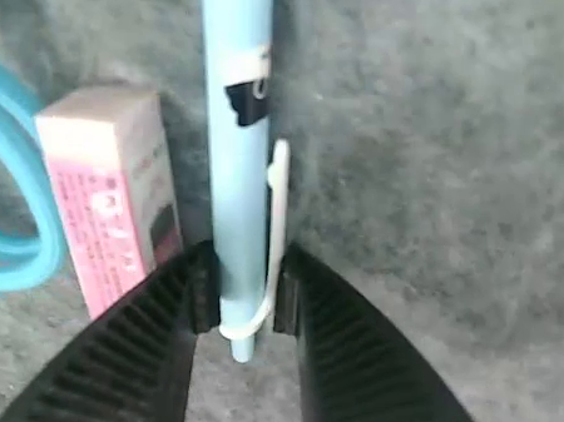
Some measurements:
1. Tell me how wide the pink eraser is.
2.1 cm
2. How long would a straight line from the blue pen at (236, 25) to the pink eraser at (110, 194) be?
3.7 cm
3. Could you tell me how long the pink eraser is in the real world?
3.8 cm
